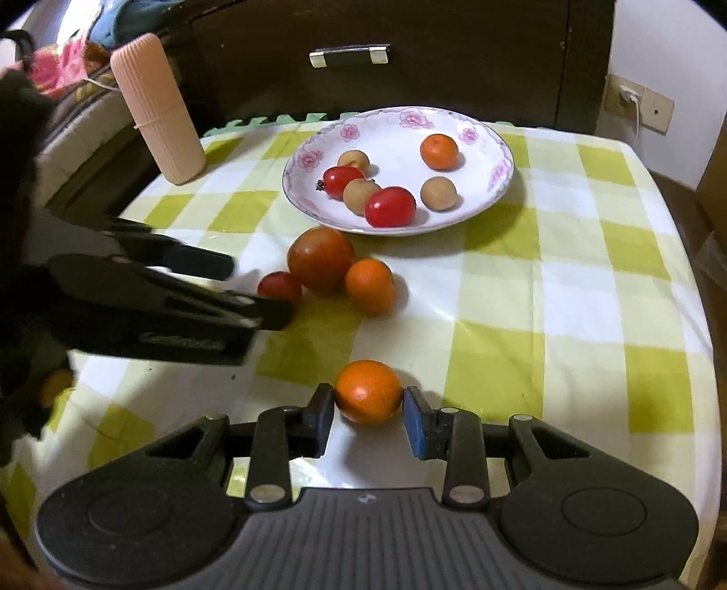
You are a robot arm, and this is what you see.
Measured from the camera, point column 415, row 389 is 13.4 cm away.
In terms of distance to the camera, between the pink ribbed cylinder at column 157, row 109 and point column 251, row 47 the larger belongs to point column 251, row 47.
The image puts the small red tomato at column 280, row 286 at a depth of 20.8 cm.
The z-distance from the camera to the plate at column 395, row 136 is 29.7 cm.
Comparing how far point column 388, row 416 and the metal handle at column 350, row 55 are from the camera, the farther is the metal handle at column 350, row 55.
